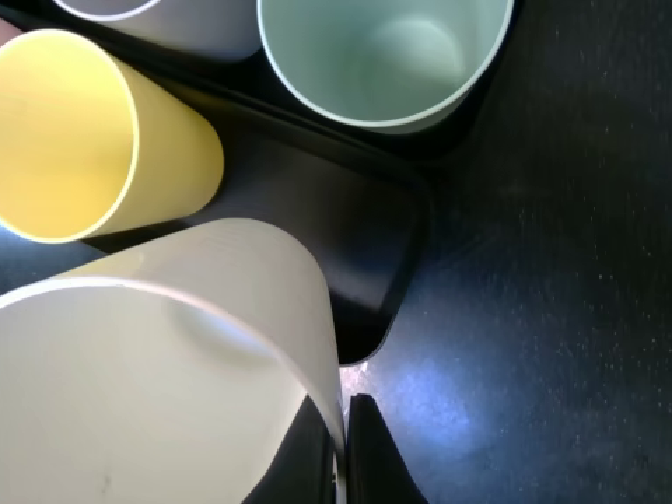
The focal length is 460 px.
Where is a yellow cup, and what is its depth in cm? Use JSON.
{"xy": [95, 161], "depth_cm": 20.9}
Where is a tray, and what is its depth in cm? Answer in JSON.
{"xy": [335, 191], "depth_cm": 23.0}
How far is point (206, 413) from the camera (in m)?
0.131
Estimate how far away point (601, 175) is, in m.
0.204
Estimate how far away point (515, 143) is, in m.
0.210
